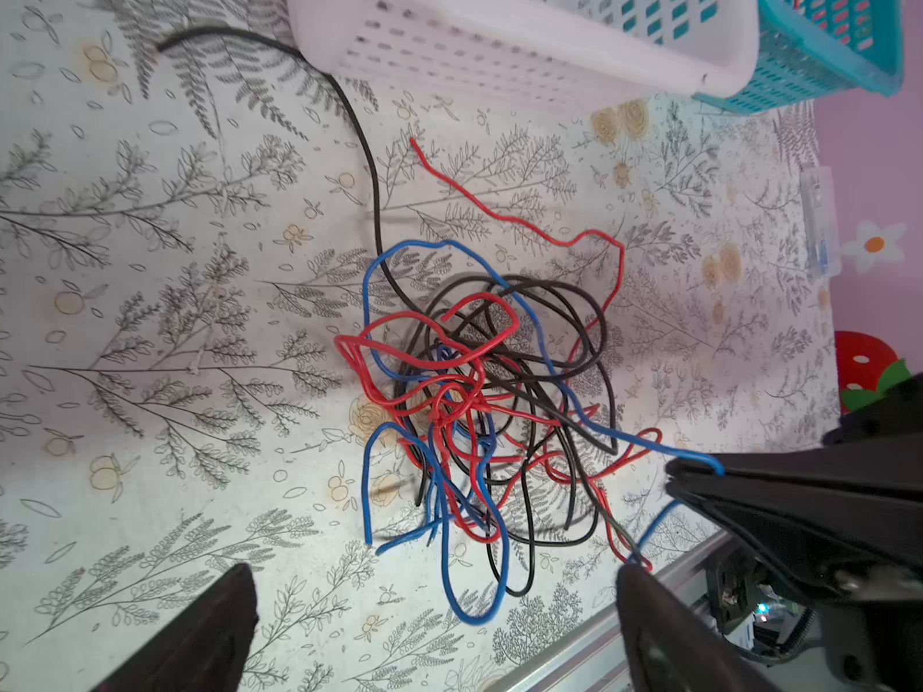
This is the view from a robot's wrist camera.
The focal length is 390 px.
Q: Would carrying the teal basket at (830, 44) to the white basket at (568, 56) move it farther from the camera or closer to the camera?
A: closer
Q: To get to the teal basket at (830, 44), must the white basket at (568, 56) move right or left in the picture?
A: right
